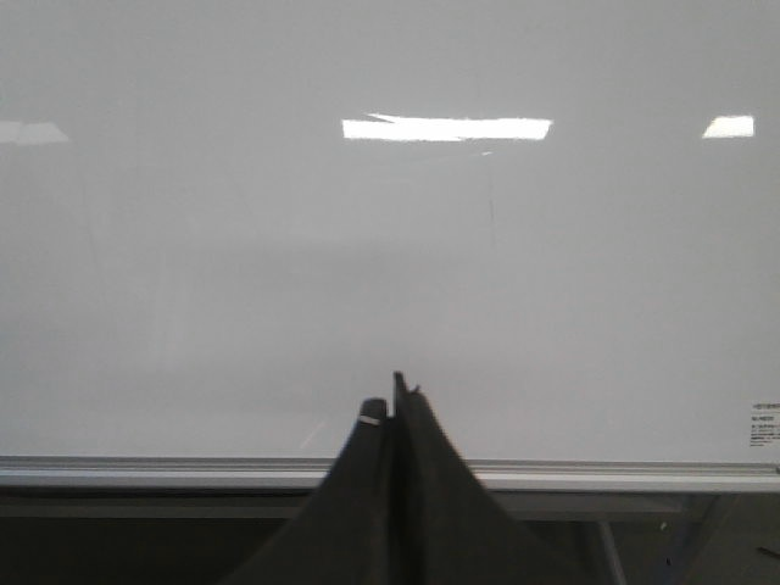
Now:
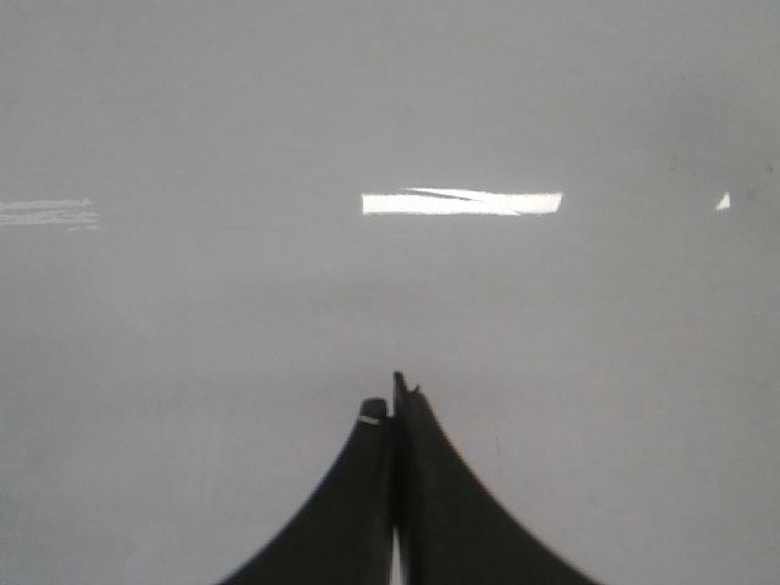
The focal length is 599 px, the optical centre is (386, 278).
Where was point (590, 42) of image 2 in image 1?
out of view
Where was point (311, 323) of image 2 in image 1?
[264, 50]
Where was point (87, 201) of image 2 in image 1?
out of view
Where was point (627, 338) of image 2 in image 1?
[655, 71]
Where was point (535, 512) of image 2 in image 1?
[533, 290]
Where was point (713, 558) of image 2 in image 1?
[738, 346]
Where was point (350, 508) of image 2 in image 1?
on the gripper
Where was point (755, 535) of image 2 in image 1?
out of view
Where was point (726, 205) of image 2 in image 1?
out of view
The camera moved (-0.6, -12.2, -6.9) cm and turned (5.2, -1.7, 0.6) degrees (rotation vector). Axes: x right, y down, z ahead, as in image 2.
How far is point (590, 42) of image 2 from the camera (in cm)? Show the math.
In image 1: out of view, so can't triangulate
Depth by eye: about 38.4 cm
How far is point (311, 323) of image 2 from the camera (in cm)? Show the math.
In image 1: (264, 50)
Lens distortion: small
With the camera's turn undone = (264, 50) rotated by (-5.2, 1.7, -0.6) degrees = (284, 113)
Disparity in y = 113 - 323 = -210 px
Pixels from centre = 113 - 278 = -165 px
Depth = (focal length * move down - pixels from centre * move ahead) / disparity = (599 * (-12.2) - (-165) * (-6.9)) / (-210) = (-7307.8 - 1138.5) / (-210) = -8446.3 / (-210) = 40.2 cm
